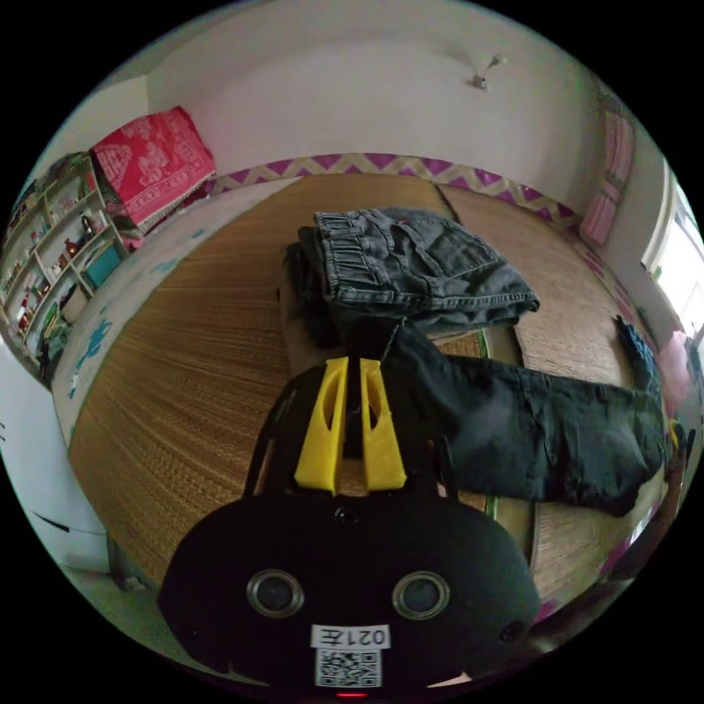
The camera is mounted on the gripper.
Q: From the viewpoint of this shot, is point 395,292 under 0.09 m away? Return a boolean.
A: False
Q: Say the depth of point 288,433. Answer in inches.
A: 3.0 in.
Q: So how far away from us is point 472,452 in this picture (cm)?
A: 21.5 cm.
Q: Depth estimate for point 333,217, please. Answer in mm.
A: 280 mm.
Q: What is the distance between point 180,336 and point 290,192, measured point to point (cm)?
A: 96.5 cm.
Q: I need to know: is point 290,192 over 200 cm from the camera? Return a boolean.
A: False
